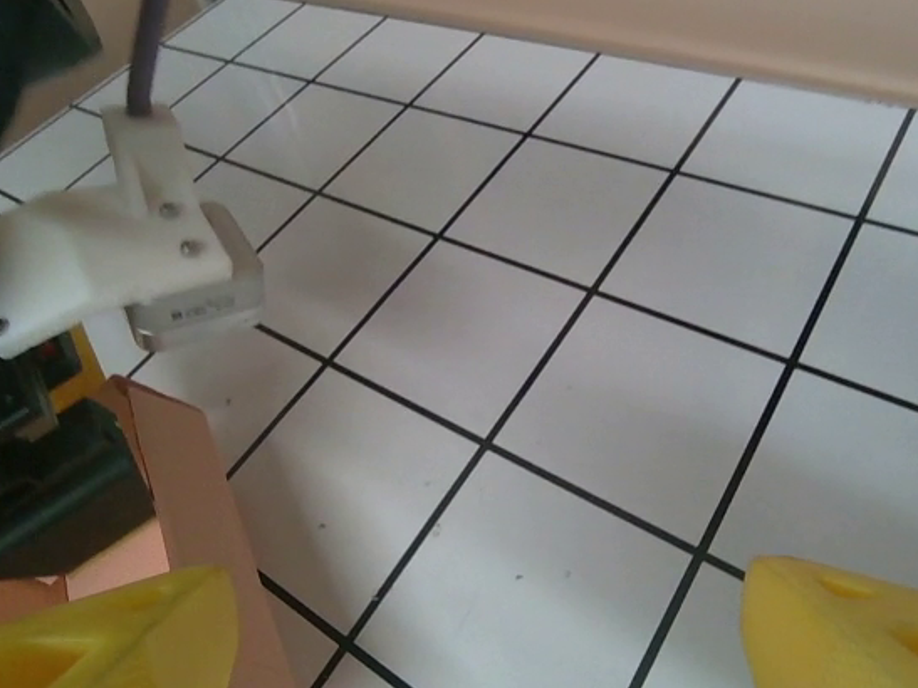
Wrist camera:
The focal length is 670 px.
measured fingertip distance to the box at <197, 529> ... 19 centimeters
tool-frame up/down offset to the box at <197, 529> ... down by 10 centimeters
